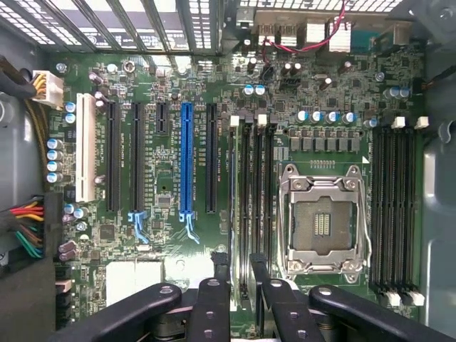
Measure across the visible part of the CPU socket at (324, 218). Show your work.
True span ≈ 8.4 cm
Opposite edges: (323, 273), (326, 175)
Apparent span = √((326 − 323)² + (273 − 175)²) = 98 px
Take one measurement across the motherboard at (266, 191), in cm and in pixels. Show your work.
True span ≈ 30.5 cm
Opposite edges: (64, 197), (418, 188)
Apparent span = √((418 − 64)² + (197 − 188)²) = 354 px
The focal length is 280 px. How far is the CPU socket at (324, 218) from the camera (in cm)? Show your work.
Depth = focal length × true span / apparent span = 280 × 8.4 / 98 = 24.0 cm
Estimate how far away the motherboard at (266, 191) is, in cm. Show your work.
Depth = focal length × true span / apparent span = 280 × 30.5 / 354 = 24.1 cm
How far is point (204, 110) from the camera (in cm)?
23.8
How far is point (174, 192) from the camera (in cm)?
23.9
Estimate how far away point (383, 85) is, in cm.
24.6
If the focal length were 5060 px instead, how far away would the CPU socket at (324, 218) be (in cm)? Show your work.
Depth = focal length × true span / apparent span = 5060 × 8.4 / 98 = 433.7 cm
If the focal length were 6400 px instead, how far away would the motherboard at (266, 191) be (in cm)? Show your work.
Depth = focal length × true span / apparent span = 6400 × 30.5 / 354 = 551.4 cm
